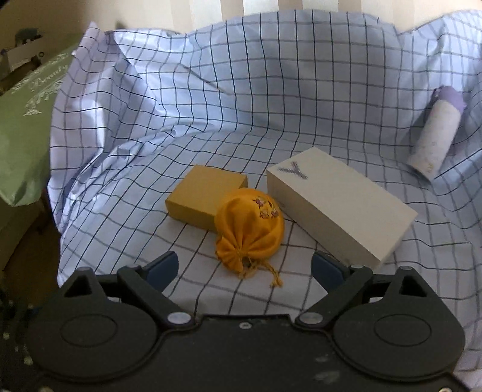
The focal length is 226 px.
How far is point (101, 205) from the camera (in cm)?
32.7
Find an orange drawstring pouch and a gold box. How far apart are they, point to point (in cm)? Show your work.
Orange drawstring pouch: at (251, 227), depth ~ 22.3 cm
Gold box: at (205, 196), depth ~ 28.2 cm
Gap in the image plane ~ 6.5 cm
Depth gap = 28.2 - 22.3 = 5.9 cm
Straight-line distance = sqrt(gap in the image plane**2 + depth gap**2) = sqrt(6.5**2 + 5.9**2) = 8.8 cm
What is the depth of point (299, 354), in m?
0.04
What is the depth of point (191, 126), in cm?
46.7
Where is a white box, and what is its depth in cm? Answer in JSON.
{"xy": [340, 208], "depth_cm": 22.4}
